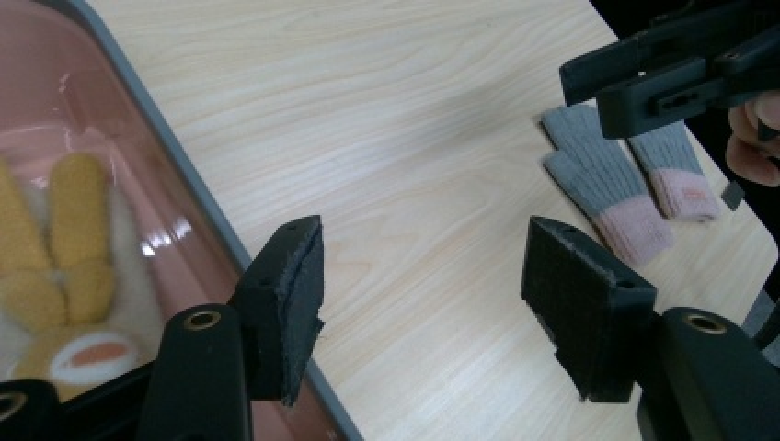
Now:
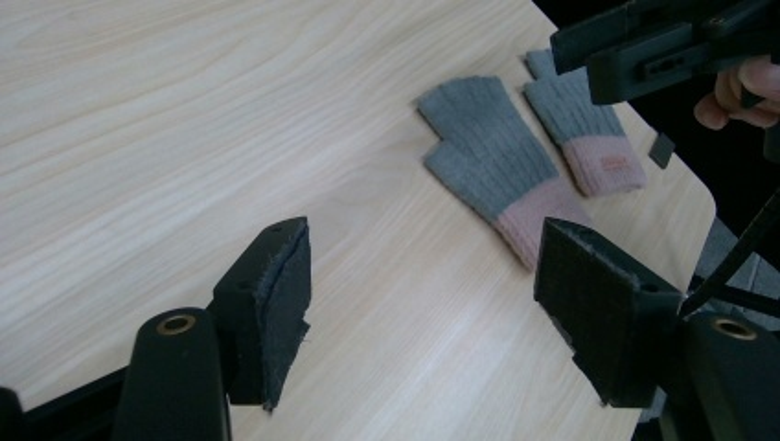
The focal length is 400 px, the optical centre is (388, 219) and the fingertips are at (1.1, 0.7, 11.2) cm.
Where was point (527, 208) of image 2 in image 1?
[623, 213]
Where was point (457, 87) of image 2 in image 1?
[572, 110]
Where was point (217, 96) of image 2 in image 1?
[403, 85]
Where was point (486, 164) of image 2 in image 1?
[591, 173]
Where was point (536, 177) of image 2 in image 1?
[629, 191]
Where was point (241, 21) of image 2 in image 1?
[420, 34]
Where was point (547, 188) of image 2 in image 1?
[637, 201]
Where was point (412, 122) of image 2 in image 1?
[536, 131]
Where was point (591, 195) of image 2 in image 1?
[671, 216]
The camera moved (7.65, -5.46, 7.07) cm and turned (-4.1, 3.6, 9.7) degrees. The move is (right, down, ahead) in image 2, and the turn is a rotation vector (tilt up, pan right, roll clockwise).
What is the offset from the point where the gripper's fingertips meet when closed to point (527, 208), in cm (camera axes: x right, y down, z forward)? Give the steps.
Same point in image 1: (623, 213)
Lens distortion: small
Without the rotation = (623, 213) rotated by (4.1, -3.6, -9.7) degrees = (585, 149)
Shift in y = 149 - 208 = -59 px
Pixels from centre = 149 - 219 = -70 px
Depth = (focal length * move down - pixels from centre * move ahead) / shift = (400 * (-5.46) - (-70) * 7.07) / (-59) = (-2184 - (-494.9)) / (-59) = -1689.1 / (-59) = 28.6 cm
Right of the camera = (x - centre x) * depth / focal length = (527 - 388) * 28.6 / 400 = 9.9 cm
Down from the camera = (y - centre y) * depth / focal length = (208 - 219) * 28.6 / 400 = -0.8 cm
From the fingertips = (right, down, depth) - fingertips = (9.9, -0.8, 28.6) - (1.1, 0.7, 11.2) = (8.8, -1.5, 17.4) cm
Between the fingers? no
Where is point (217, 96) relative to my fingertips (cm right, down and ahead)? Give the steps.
Same point in image 1: (403, 85)
Lens distortion: small
Without the rotation = (403, 85) rotated by (4.1, -3.6, -9.7) degrees = (352, 54)
Shift in x = 352 - 217 = 135 px
Pixels from centre = 352 - 388 = -36 px
Depth = (focal length * move right - pixels from centre * move ahead) / shift = (400 * 7.65 - (-36) * 7.07) / 135 = (3060 - (-254.52)) / 135 = 3314.52 / 135 = 24.6 cm
Right of the camera = (x - centre x) * depth / focal length = (217 - 388) * 24.6 / 400 = -10.5 cm
Down from the camera = (y - centre y) * depth / focal length = (96 - 219) * 24.6 / 400 = -7.6 cm
From the fingertips = (right, down, depth) - fingertips = (-10.5, -7.6, 24.6) - (1.1, 0.7, 11.2) = (-11.6, -8.3, 13.4) cm
Between the fingers? no
